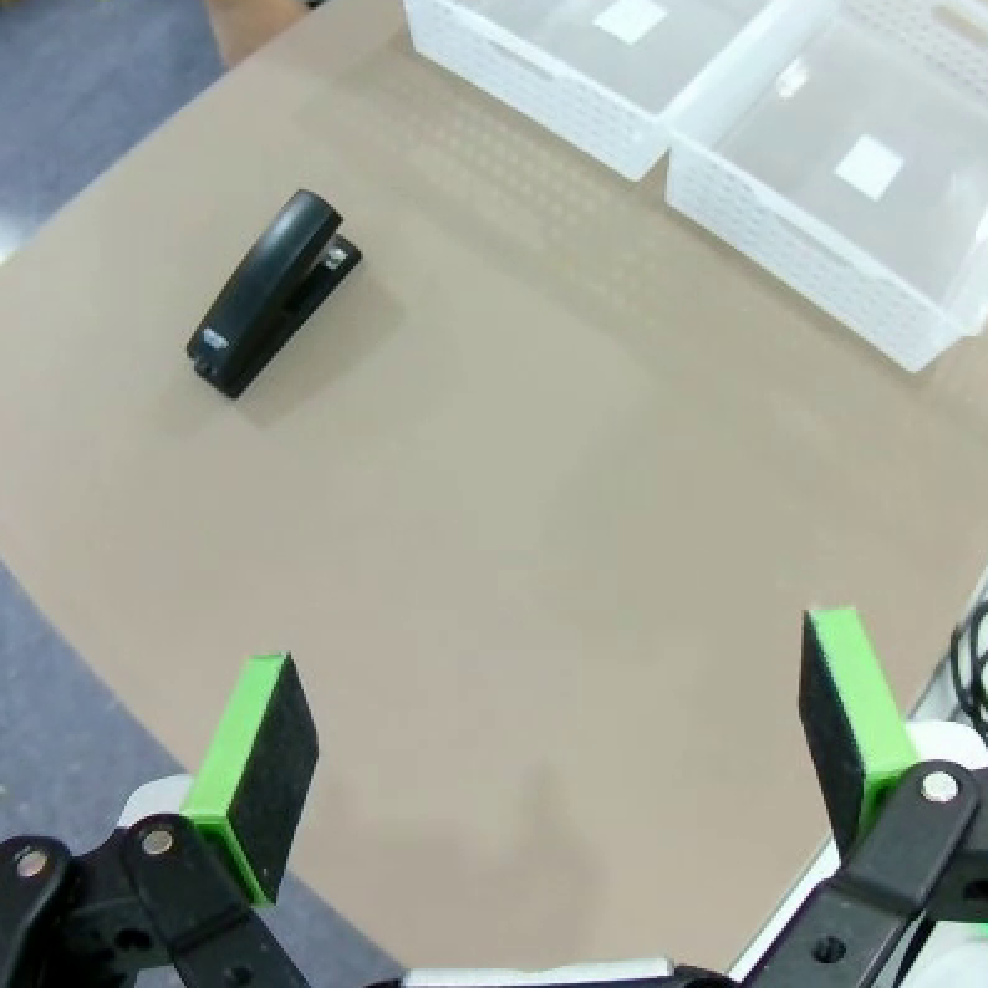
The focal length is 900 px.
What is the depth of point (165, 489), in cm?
48.6
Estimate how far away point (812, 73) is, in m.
0.611
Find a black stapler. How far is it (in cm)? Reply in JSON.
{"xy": [299, 260], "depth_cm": 48.7}
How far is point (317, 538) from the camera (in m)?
0.474
